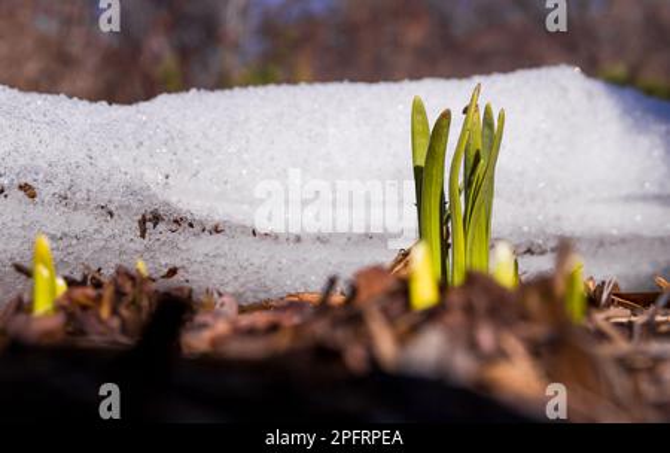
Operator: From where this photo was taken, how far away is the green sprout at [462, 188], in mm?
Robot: 651 mm.
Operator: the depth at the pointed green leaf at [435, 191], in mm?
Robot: 603 mm.
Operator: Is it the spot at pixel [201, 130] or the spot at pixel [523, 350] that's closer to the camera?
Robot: The spot at pixel [523, 350].
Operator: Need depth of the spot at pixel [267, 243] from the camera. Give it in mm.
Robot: 741 mm.
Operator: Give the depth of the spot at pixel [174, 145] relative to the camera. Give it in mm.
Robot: 738 mm.
